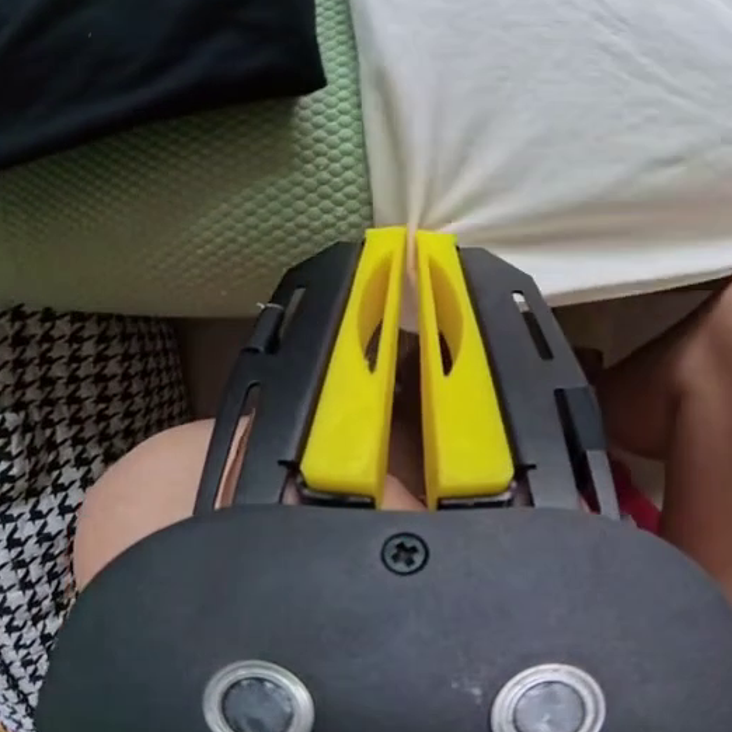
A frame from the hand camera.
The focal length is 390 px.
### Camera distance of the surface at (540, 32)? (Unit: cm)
14.1 centimetres

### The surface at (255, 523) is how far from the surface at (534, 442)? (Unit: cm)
5.0 centimetres

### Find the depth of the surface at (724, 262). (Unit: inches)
6.8 inches

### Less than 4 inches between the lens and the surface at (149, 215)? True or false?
false

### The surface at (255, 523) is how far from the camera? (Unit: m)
0.060 metres

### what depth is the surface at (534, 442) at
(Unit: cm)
7.1 centimetres

